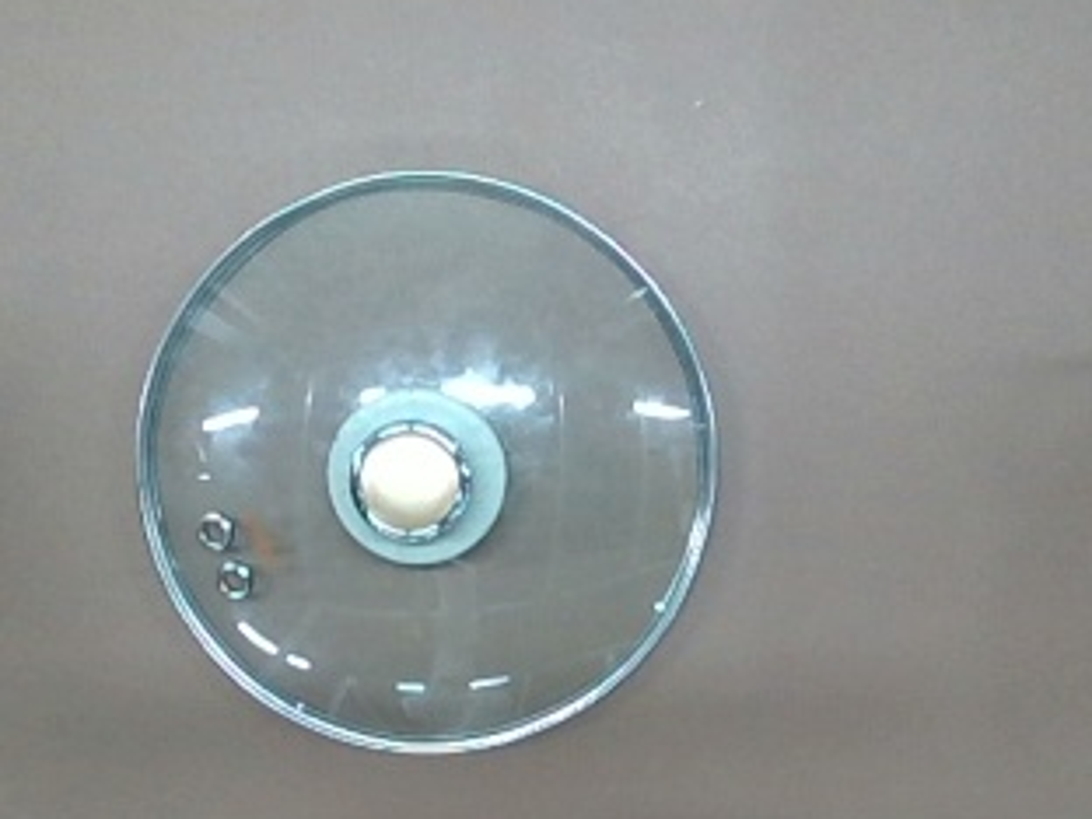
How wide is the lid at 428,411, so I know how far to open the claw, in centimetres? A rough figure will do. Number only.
24
